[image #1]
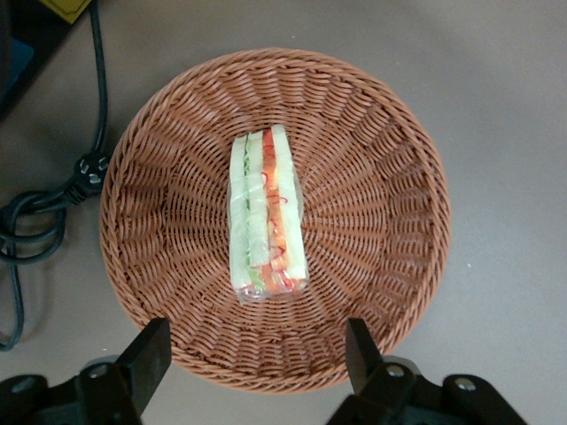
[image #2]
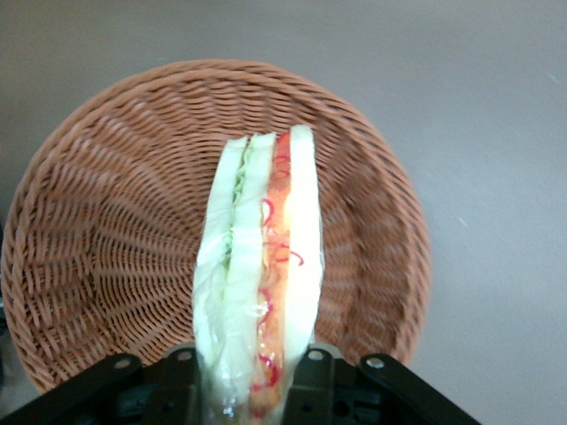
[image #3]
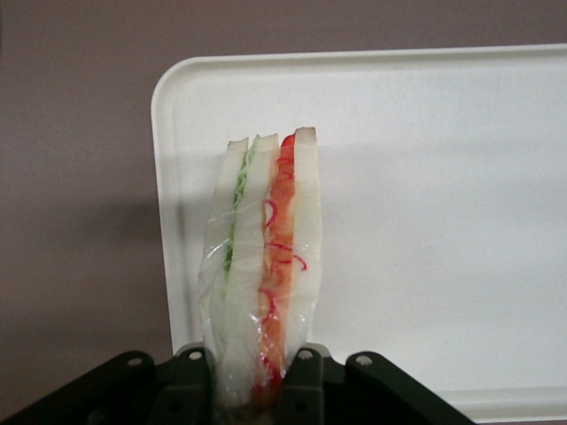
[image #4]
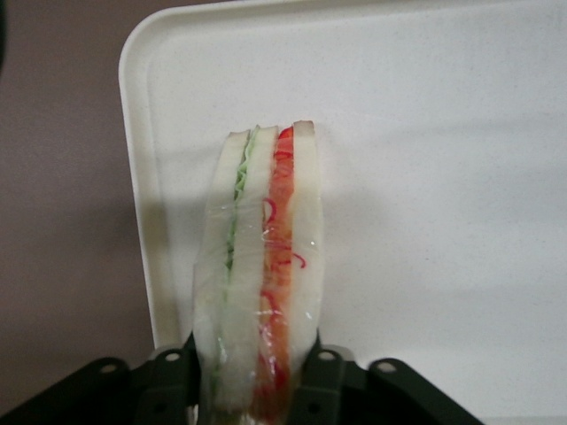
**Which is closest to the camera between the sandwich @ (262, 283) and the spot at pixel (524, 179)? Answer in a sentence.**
It's the sandwich @ (262, 283).

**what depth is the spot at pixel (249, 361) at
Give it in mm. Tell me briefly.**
Around 108 mm.

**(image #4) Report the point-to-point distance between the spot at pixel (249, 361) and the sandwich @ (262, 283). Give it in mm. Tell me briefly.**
26 mm

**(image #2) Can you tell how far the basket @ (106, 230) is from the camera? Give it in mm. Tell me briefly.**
Around 272 mm.

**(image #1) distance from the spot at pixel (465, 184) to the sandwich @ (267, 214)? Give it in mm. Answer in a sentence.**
It's about 220 mm.

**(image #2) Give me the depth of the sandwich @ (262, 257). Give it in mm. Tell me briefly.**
Estimated at 129 mm.

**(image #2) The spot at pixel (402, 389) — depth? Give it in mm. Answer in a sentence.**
It's roughly 97 mm from the lens.

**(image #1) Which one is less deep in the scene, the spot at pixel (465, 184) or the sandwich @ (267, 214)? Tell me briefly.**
The sandwich @ (267, 214), I think.

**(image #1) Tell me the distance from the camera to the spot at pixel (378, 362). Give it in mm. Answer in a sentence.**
That's 114 mm.

